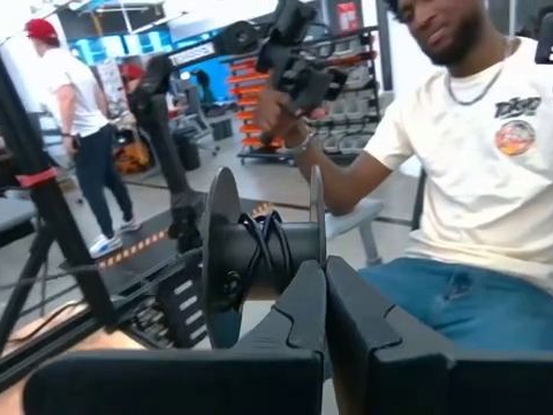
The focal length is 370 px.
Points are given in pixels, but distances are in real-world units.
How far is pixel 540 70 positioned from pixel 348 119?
3023 mm

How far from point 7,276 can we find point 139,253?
1119 millimetres

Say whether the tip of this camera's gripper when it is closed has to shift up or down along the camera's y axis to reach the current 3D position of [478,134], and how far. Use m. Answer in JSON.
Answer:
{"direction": "up", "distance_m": 0.172}

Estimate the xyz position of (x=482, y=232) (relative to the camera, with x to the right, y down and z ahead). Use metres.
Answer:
(0.451, 0.054, 0.796)

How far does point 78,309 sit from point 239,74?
3597mm

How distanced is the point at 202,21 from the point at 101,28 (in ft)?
4.247

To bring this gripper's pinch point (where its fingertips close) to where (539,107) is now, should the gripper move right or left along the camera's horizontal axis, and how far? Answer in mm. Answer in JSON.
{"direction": "right", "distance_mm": 475}

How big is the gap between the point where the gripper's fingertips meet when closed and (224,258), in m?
0.044

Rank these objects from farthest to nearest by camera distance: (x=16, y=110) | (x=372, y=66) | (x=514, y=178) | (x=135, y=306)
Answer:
1. (x=372, y=66)
2. (x=135, y=306)
3. (x=514, y=178)
4. (x=16, y=110)

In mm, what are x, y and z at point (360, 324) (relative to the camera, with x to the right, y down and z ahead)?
(15, 21, 67)

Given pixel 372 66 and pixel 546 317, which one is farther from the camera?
pixel 372 66

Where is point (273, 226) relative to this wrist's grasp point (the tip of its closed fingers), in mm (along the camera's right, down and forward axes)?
(-15, -13, 31)

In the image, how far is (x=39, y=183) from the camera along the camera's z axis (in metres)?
0.664

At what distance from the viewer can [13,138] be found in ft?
2.081

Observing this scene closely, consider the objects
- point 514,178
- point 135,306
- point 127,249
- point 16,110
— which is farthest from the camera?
point 127,249

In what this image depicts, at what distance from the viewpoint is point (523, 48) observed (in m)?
0.681

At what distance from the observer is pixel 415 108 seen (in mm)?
861

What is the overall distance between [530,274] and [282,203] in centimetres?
255.7

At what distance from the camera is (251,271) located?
5.31 inches

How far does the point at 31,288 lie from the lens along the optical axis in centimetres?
67.5

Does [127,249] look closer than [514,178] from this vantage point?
No

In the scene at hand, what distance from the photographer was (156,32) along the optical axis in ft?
16.993

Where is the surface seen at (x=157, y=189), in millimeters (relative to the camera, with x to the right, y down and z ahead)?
(-1372, -206, 4375)

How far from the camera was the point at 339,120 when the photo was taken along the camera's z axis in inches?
144.06

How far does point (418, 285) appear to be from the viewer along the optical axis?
81.3cm

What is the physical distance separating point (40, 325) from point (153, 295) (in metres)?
0.237
